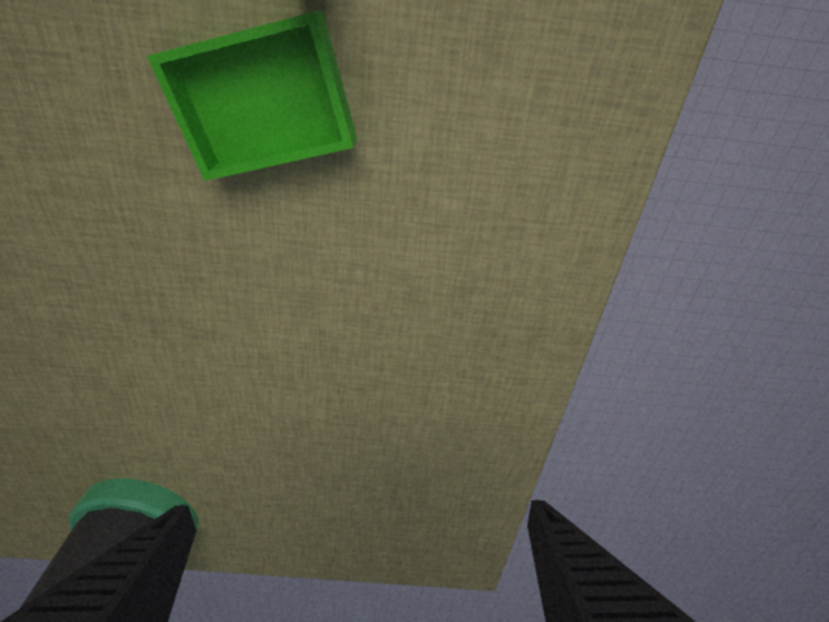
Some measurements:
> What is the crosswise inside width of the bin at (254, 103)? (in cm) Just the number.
4.4
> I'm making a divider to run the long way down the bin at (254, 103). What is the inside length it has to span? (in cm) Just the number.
6.2
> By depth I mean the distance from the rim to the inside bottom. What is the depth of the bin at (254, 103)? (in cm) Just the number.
1.3
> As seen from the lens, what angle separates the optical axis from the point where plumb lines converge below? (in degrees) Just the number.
33
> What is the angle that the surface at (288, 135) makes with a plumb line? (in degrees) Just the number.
90
